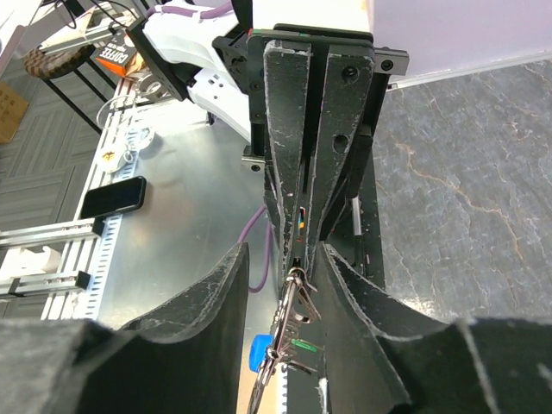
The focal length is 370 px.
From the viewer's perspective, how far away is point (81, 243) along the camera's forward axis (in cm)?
74.8

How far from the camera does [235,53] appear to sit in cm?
30.9

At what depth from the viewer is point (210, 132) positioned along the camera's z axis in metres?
0.789

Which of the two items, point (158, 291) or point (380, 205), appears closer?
point (380, 205)

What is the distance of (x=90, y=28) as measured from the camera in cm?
112.9

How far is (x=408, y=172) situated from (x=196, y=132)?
0.449 metres

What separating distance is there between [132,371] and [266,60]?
0.151 meters

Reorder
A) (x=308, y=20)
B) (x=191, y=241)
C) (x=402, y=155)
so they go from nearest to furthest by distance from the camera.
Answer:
(x=308, y=20) → (x=402, y=155) → (x=191, y=241)

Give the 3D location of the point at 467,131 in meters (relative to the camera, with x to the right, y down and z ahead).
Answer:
(0.316, -0.124, 0.600)

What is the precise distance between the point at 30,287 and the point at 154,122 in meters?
0.422

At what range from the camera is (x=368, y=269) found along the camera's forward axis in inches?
21.86

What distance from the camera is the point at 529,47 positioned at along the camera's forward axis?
2.072ft

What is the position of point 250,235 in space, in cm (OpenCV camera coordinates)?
(-4.3, 4.9, 63.6)

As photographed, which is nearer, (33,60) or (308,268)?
(308,268)

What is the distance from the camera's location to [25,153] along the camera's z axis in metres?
2.416

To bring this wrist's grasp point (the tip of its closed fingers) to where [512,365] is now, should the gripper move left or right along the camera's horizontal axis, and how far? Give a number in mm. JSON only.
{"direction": "right", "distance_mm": 18}

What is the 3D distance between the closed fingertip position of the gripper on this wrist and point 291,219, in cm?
3.8

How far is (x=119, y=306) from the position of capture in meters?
0.653

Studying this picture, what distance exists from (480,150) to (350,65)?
50.4cm

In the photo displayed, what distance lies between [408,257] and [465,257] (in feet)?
0.250

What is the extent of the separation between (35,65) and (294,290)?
1.731 meters

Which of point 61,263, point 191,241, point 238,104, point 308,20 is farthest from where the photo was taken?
point 61,263

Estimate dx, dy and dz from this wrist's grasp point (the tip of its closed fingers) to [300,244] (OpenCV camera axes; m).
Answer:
(0.010, 0.001, 0.035)

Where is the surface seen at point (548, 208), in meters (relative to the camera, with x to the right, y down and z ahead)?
(0.382, 0.002, 0.504)

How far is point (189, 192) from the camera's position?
0.727 m

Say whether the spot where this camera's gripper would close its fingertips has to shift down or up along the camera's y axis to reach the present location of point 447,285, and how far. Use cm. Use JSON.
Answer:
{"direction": "down", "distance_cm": 8.9}

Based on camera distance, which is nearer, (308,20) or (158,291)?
(308,20)
